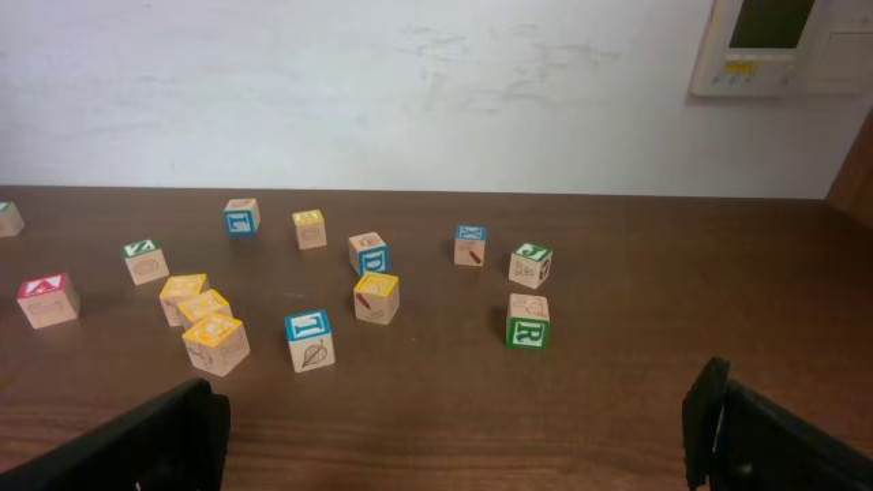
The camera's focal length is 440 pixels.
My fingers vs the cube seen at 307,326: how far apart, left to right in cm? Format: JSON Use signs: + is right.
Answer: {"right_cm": -9.3}
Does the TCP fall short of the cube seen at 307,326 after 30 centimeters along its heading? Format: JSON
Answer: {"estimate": false}
